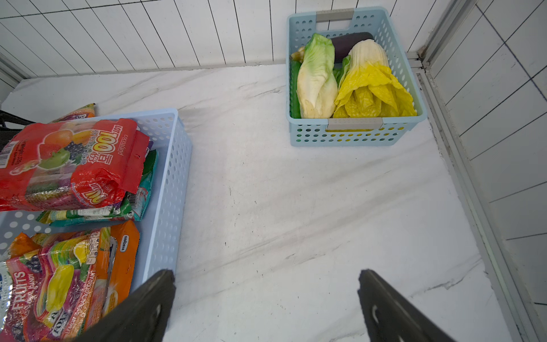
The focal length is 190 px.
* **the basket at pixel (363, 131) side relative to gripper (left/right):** Right
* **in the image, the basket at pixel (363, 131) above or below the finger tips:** Above
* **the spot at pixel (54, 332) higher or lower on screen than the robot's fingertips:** Lower
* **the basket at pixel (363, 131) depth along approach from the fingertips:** 25.1 centimeters
